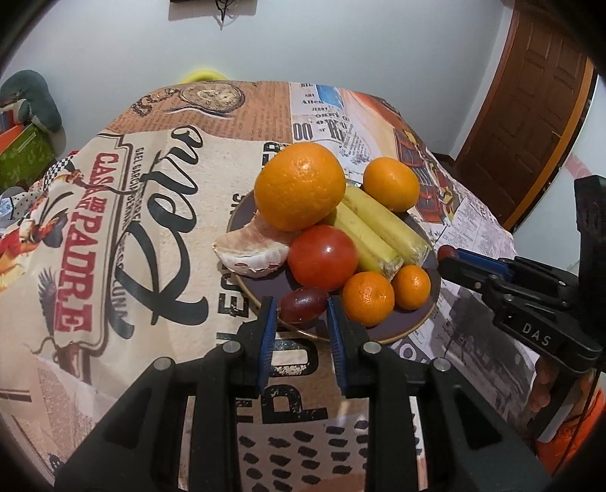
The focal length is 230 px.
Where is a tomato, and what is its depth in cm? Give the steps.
Position in the image: (322, 257)
Endpoints: (298, 282), (346, 235)
Size in pixels = √((346 - 298)² + (282 - 235)²) = 67 px
Physical size ≈ 4.5 cm
Depth = focal length × physical size / size in pixels = 230 × 4.5 / 67 = 15.4 cm
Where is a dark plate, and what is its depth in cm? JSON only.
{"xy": [402, 321], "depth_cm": 15.5}
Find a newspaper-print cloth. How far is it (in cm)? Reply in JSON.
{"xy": [112, 277], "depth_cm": 14.3}
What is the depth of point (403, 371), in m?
0.063
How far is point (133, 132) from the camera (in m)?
0.255
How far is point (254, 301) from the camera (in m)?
0.143
